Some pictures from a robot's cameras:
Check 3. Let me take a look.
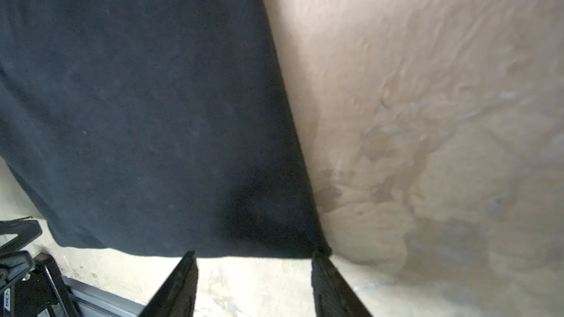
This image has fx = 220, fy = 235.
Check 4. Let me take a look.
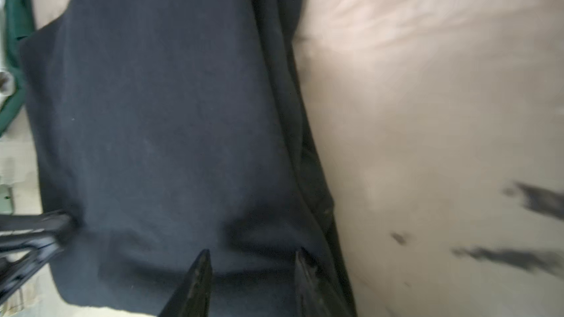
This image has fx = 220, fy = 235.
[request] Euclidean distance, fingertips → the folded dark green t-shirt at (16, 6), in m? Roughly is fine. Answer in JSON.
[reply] {"estimate_m": 0.44}
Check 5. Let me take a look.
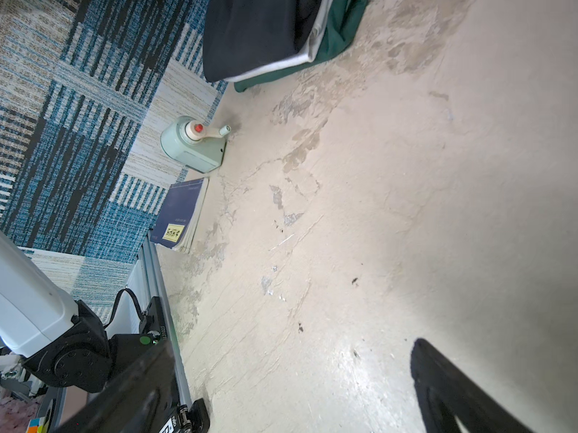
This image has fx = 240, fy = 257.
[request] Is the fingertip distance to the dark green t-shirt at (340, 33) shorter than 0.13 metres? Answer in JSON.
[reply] {"estimate": false}
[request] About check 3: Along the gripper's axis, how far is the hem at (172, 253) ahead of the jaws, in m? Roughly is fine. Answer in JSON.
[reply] {"estimate_m": 0.04}
